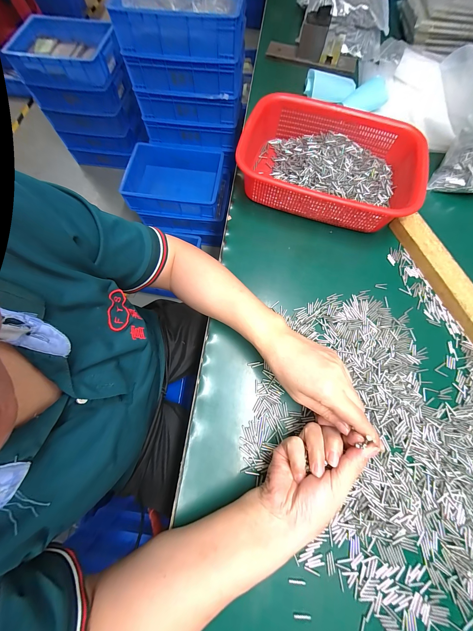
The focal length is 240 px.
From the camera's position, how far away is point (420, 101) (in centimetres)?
53.9

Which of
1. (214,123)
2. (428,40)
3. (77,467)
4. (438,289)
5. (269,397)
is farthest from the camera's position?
(214,123)

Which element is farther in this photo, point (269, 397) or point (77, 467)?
point (269, 397)

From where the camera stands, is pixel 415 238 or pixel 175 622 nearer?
pixel 175 622

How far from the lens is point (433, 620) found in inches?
10.36

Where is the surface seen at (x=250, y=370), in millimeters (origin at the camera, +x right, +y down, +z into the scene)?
(18, 75, 331)

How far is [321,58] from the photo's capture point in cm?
53.3

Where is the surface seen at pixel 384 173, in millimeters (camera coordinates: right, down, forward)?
(272, -264, 431)

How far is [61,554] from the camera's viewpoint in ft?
0.737

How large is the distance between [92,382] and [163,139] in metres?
1.173

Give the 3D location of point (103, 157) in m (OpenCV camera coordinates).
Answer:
(-0.761, -0.899, 1.274)

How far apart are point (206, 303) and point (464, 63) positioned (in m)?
0.520

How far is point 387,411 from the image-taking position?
31.1cm

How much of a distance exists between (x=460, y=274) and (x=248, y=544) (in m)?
0.451

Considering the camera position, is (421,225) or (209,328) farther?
(421,225)

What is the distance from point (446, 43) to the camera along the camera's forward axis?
0.550 meters

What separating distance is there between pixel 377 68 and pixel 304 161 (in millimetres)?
391

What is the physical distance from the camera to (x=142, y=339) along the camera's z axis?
0.911 ft

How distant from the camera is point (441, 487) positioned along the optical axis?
0.296 meters

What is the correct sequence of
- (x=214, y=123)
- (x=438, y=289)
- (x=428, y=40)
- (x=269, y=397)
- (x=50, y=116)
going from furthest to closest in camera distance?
(x=50, y=116) → (x=214, y=123) → (x=428, y=40) → (x=438, y=289) → (x=269, y=397)

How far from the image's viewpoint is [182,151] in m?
1.046

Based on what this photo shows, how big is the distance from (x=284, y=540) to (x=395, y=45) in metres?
0.910
